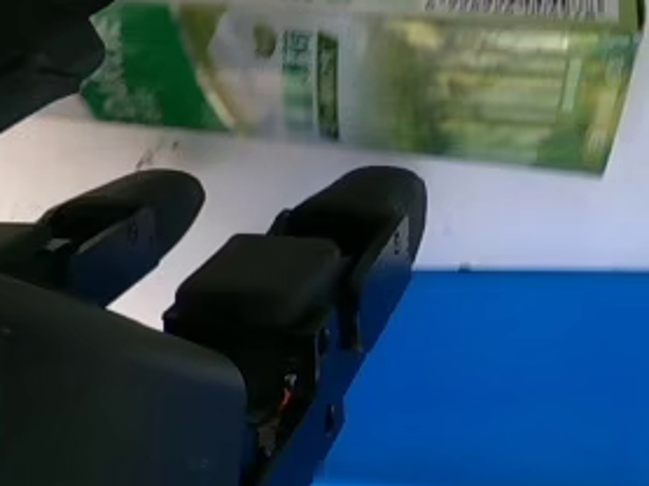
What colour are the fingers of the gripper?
The fingers of the gripper are black.
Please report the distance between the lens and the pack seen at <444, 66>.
It's 15.8 centimetres away.
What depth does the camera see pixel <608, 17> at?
I'd estimate 15.4 centimetres.
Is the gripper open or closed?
It appears open.
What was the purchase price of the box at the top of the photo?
The price of the box cannot be determined from the photo.
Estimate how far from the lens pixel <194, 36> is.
Pixel <194, 36> sits about 16.2 centimetres away.
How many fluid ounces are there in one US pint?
There are 16 US fluid ounces in one US pint.
